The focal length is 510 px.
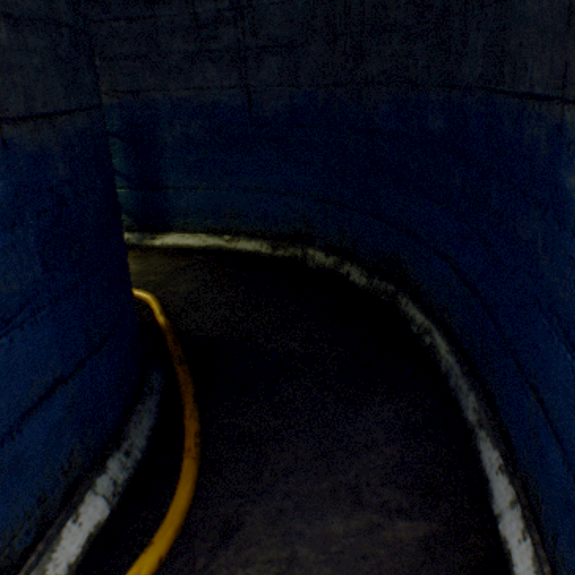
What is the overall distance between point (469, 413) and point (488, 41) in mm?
1719

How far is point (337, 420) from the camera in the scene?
8.79 feet

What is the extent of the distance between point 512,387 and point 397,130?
1.90 m

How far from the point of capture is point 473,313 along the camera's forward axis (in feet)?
8.20

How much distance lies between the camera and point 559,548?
1.56 metres

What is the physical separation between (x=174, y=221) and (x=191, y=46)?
178 centimetres

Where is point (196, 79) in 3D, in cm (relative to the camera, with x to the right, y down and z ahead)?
(-85, -199, 463)

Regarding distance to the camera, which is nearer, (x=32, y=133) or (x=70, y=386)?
(x=32, y=133)

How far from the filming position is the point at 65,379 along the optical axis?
2086 millimetres

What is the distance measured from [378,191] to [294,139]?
3.53 feet

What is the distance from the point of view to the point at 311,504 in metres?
2.24

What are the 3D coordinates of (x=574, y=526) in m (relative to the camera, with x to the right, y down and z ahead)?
(0.78, 0.63, 1.42)

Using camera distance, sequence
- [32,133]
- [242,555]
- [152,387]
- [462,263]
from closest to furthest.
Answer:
1. [32,133]
2. [242,555]
3. [462,263]
4. [152,387]

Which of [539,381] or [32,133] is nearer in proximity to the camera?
[539,381]

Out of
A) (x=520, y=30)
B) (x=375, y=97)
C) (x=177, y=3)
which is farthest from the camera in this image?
(x=177, y=3)

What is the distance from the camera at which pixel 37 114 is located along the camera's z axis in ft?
5.94

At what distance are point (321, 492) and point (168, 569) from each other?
63 cm

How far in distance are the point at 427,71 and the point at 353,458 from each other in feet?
6.76

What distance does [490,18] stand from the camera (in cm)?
183

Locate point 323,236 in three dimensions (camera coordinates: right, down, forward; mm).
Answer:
(329, -485, 4464)

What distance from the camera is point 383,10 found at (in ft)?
9.92

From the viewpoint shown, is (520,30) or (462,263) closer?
(520,30)

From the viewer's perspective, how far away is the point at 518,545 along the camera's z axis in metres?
1.85
